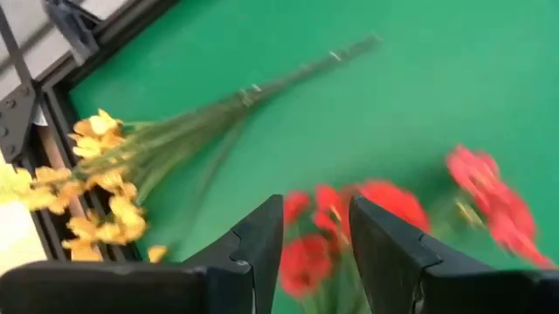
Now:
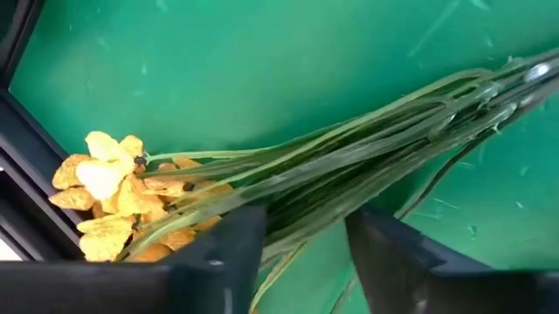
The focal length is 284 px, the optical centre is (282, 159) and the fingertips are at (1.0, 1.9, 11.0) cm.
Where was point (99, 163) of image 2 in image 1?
[101, 118]
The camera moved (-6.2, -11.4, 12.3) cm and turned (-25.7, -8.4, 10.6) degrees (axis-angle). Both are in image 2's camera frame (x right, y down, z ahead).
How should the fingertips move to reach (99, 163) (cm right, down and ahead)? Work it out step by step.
Same point in image 1: (101, 118)
Lens distortion: small
With the camera's turn undone = (101, 118) rotated by (25.7, 8.4, -10.6) degrees = (117, 15)
Parallax in y = 15 − 163 = -148 px
Pixels from centre = 15 − 159 = -144 px
Depth = (focal length × move down − pixels from centre × move ahead) / parallax = (284 × (-11.4) − (-144) × 12.3) / (-148) = (-3237.6 − (-1771.2)) / (-148) = -1466.4 / (-148) = 9.9 cm
Right of the camera = (x − centre x) × depth / focal length = (99 − 282) × 9.9 / 284 = -6.4 cm
Down from the camera = (y − centre y) × depth / focal length = (163 − 159) × 9.9 / 284 = 0.1 cm
From the fingertips = (right, down, depth) − fingertips = (-6.4, 0.1, 9.9) − (1.0, 1.9, 11.0) = (-7.4, -1.8, -1.1) cm
Is that point where the fingertips would close? no
